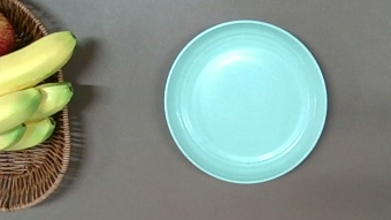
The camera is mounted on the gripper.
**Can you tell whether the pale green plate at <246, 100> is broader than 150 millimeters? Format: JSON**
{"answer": true}

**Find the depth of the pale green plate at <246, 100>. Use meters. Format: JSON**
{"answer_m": 0.562}

